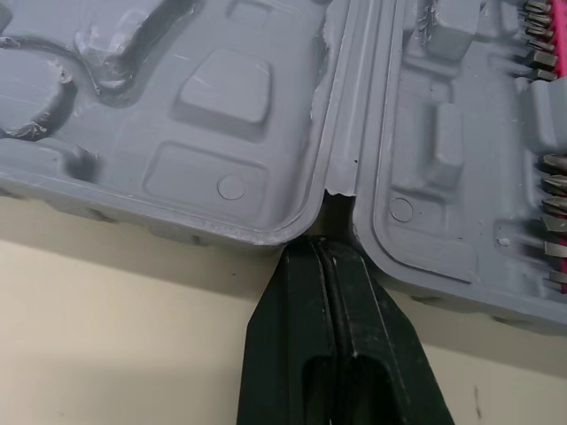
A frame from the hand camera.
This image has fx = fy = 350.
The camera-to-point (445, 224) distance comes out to 11 centimeters.
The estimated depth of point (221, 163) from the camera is 10 centimeters.
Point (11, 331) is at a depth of 8 centimeters.
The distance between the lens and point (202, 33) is 12 centimeters.
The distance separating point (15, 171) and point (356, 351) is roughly 8 centimeters.
